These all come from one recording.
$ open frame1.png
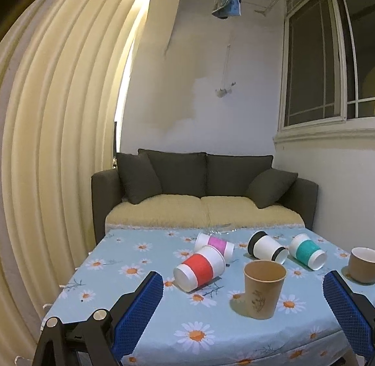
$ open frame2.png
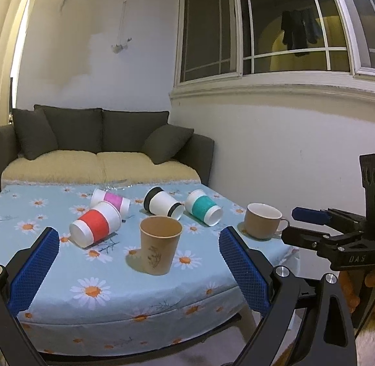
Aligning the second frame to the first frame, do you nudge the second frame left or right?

Right.

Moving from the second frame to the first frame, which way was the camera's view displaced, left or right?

Left.

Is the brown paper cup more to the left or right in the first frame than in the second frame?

Right.

